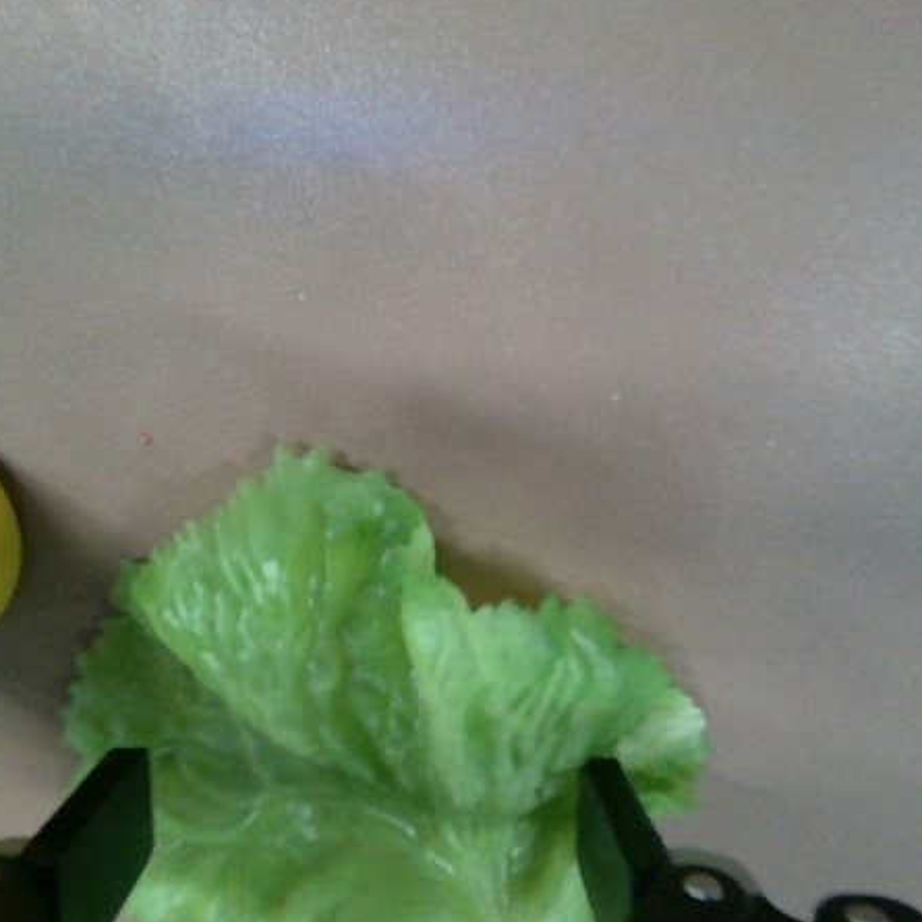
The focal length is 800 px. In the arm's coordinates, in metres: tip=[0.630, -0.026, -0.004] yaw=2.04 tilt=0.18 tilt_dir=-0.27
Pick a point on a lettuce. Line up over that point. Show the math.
Lettuce: at (378, 753)
Where the gripper would land: (370, 777)
Error right in the image ~ 0.006 m
Error up in the image ~ 0.021 m
Image right, in the arm's axes = (cos(yaw), sin(yaw)) = (cos(2.04), sin(2.04)) = (-0.452, 0.892)
Image up, in the arm's axes = (-sin(yaw), cos(yaw)) = (-0.892, -0.452)
Move = error right * image right + error up * image up = 0.006 * (-0.452, 0.892) + 0.021 * (-0.892, -0.452) = (-0.021, -0.004) m
New position = tip + move = (0.630, -0.026) + (-0.021, -0.004) = (0.609, -0.030) m
Length of the move = sqrt((-0.021)**2 + (-0.004)**2) = 0.021 m
Already lined up (within 0.02 m)? 0.021 >= 0.02, so no
